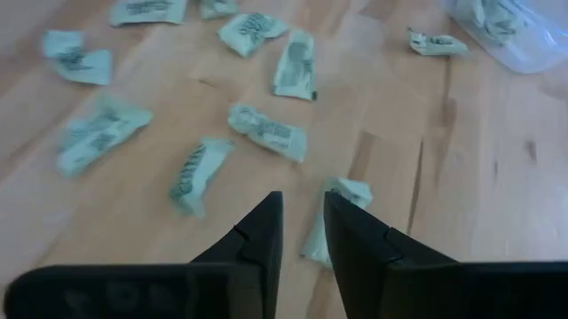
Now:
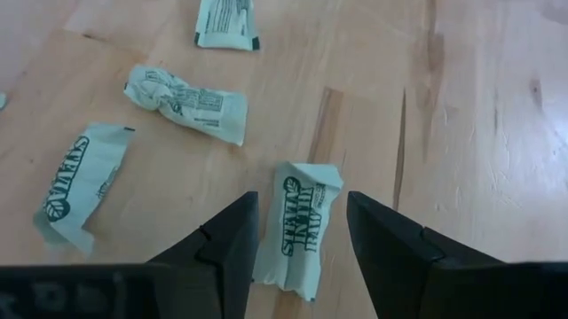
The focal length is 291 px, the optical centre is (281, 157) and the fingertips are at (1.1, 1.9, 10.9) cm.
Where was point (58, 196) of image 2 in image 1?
[186, 179]
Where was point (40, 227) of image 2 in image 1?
[174, 198]
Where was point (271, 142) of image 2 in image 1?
[321, 163]
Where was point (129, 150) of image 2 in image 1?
[227, 156]
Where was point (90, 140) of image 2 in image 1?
[207, 147]
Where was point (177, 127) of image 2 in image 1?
[257, 146]
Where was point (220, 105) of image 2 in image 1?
[289, 134]
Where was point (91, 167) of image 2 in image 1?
[205, 164]
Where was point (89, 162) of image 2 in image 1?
[205, 160]
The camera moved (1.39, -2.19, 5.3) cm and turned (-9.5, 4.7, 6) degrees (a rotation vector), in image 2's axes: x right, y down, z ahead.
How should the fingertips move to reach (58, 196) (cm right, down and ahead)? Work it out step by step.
In image 1: (186, 179)
Lens distortion: small
Without the rotation = (186, 179) rotated by (9.5, -4.7, -6) degrees = (159, 142)
Parallax in x = 159 − 58 = 101 px
Pixels from centre = 159 − 281 = -122 px
Depth = (focal length × move right − pixels from centre × move ahead) / parallax = (291 × 1.39 − (-122) × 5.3) / 101 = (404.49 − (-646.6)) / 101 = 1051.09 / 101 = 10.4 cm
Right of the camera = (x − centre x) × depth / focal length = (58 − 281) × 10.4 / 291 = -8.0 cm
Down from the camera = (y − centre y) × depth / focal length = (196 − 157) × 10.4 / 291 = 1.4 cm
From the fingertips = (right, down, depth) − fingertips = (-8.0, 1.4, 10.4) − (1.1, 1.9, 10.9) = (-9.1, -0.5, -0.5) cm
Between the fingers? no
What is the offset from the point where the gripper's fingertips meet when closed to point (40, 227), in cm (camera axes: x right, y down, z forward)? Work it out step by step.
In image 1: (174, 198)
Lens distortion: small
Without the rotation = (174, 198) rotated by (9.5, -4.7, -6) degrees = (150, 163)
Parallax in x = 150 − 40 = 110 px
Pixels from centre = 150 − 281 = -131 px
Depth = (focal length × move right − pixels from centre × move ahead) / parallax = (291 × 1.39 − (-131) × 5.3) / 110 = (404.49 − (-694.3)) / 110 = 1098.79 / 110 = 10.0 cm
Right of the camera = (x − centre x) × depth / focal length = (40 − 281) × 10.0 / 291 = -8.3 cm
Down from the camera = (y − centre y) × depth / focal length = (227 − 157) × 10.0 / 291 = 2.4 cm
From the fingertips = (right, down, depth) − fingertips = (-8.3, 2.4, 10.0) − (1.1, 1.9, 10.9) = (-9.4, 0.5, -0.9) cm
Between the fingers? no
